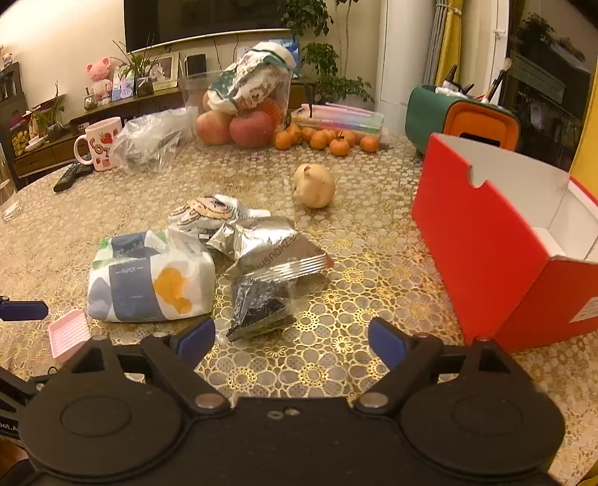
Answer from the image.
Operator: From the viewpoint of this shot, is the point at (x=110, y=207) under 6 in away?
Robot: No
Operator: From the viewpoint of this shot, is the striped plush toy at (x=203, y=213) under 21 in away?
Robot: Yes
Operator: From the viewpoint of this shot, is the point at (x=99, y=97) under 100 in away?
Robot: Yes
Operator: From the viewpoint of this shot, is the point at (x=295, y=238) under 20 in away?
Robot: Yes
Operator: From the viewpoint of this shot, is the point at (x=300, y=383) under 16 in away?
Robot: Yes
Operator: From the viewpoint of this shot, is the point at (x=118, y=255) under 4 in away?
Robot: No
